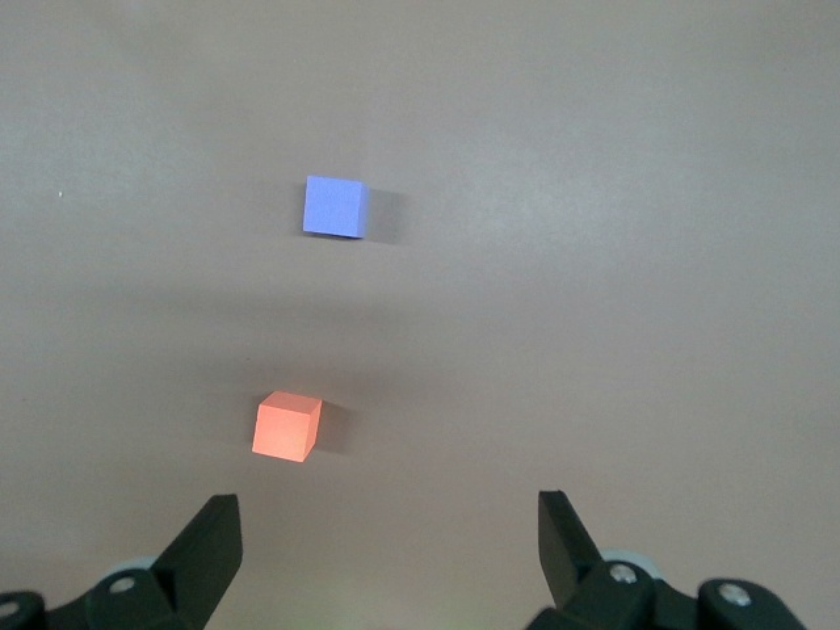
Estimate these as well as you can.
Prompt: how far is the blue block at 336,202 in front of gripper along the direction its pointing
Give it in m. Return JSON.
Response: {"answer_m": 0.409}

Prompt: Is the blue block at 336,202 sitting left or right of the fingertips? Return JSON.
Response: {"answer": "left"}

